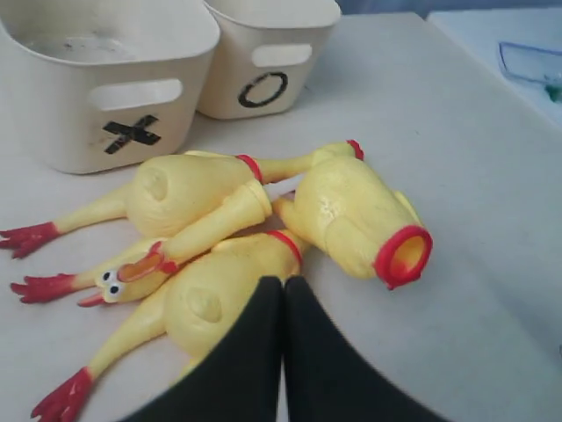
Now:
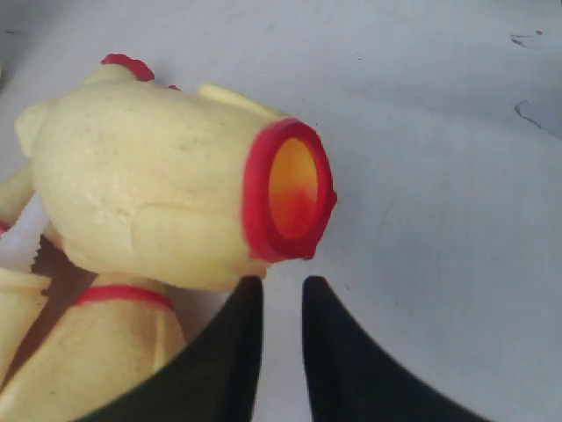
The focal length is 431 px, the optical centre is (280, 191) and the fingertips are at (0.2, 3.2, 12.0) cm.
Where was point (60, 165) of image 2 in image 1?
[323, 178]
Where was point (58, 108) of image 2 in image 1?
[336, 157]
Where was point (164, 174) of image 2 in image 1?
[361, 211]
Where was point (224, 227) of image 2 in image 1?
[371, 247]
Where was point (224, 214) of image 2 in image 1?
[375, 242]
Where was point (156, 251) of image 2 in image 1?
[335, 235]
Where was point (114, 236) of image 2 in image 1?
[322, 218]
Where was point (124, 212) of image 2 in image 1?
[333, 213]
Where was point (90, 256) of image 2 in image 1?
[300, 218]
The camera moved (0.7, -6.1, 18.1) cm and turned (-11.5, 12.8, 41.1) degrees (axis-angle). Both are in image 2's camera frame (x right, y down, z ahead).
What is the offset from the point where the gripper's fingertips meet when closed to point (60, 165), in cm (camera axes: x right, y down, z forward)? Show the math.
Match in image 1: (323, 178)
Lens distortion: small
With the camera's turn undone = (323, 178) rotated by (11.5, -12.8, -41.1) degrees = (183, 104)
Disparity in x = 183 - 60 = 123 px
Pixels from centre = 183 - 280 = -97 px
Depth = (focal length * move right - pixels from centre * move ahead) / disparity = (431 * 0.7 - (-97) * 18.1) / 123 = (301.7 - (-1755.7)) / 123 = 2057.4 / 123 = 16.7 cm
Right of the camera = (x - centre x) * depth / focal length = (60 - 280) * 16.7 / 431 = -8.5 cm
Down from the camera = (y - centre y) * depth / focal length = (165 - 191) * 16.7 / 431 = -1.0 cm
Offset = (right, down, depth) - fingertips = (-8.5, -1.0, 16.7) - (0.2, 3.2, 12.0) = (-8.7, -4.2, 4.7) cm
Is that point where the fingertips would close? no
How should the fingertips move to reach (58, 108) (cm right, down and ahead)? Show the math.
Match in image 1: (336, 157)
Lens distortion: small
With the camera's turn undone = (336, 157) rotated by (11.5, -12.8, -41.1) degrees = (179, 78)
Disparity in x = 179 - 58 = 121 px
Pixels from centre = 179 - 280 = -101 px
Depth = (focal length * move right - pixels from centre * move ahead) / disparity = (431 * 0.7 - (-101) * 18.1) / 121 = (301.7 - (-1828.1)) / 121 = 2129.8 / 121 = 17.6 cm
Right of the camera: about -8.9 cm
Down from the camera: about -3.3 cm
Offset = (right, down, depth) - fingertips = (-8.9, -3.3, 17.6) - (0.2, 3.2, 12.0) = (-9.1, -6.5, 5.6) cm
Is that point where the fingertips would close? no
